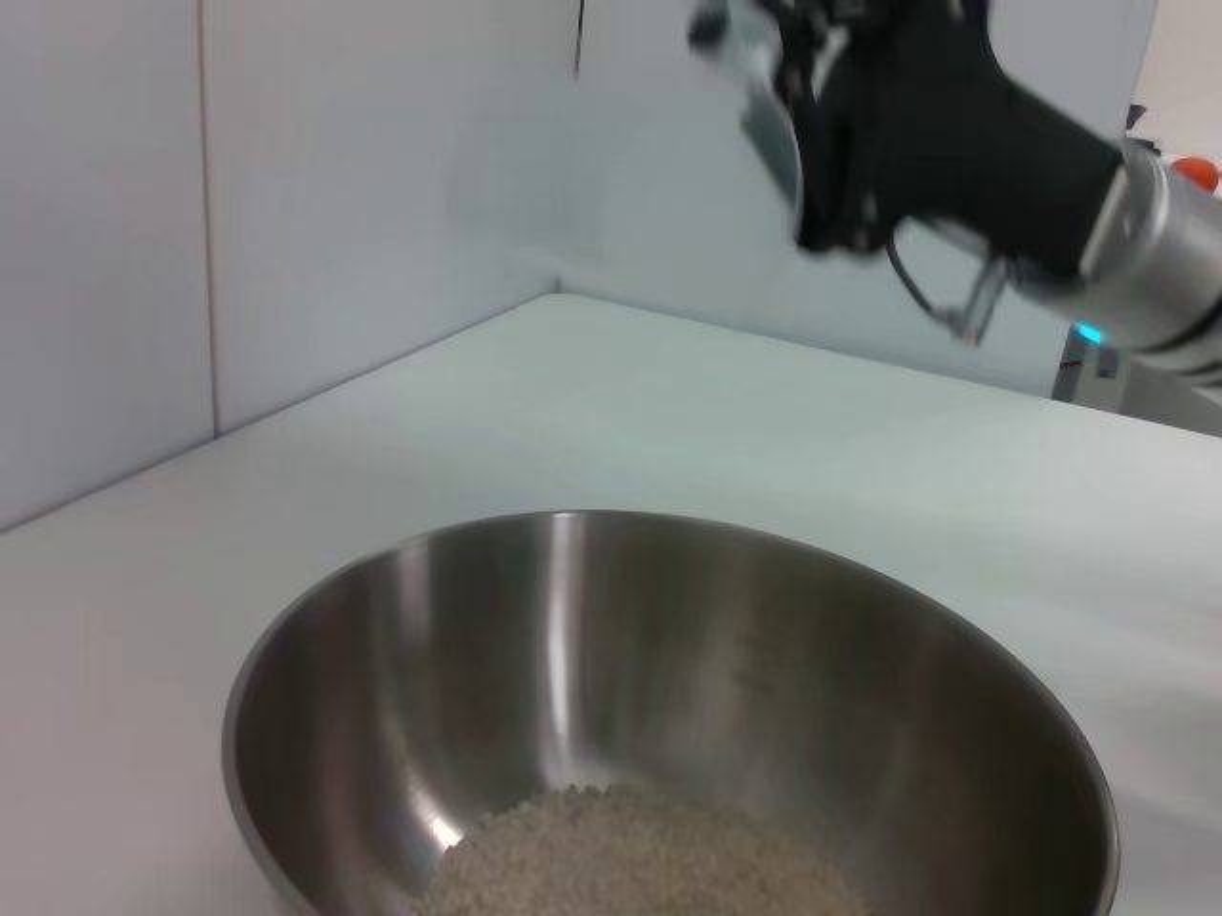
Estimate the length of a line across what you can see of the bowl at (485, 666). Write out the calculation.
Physical size: about 22.1 cm
Edge pixels: (228, 713), (1066, 713)
Size in the image = 1066 - 228 = 838 px
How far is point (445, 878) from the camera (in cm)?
35.4
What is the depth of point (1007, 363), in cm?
86.7
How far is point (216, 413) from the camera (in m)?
0.638
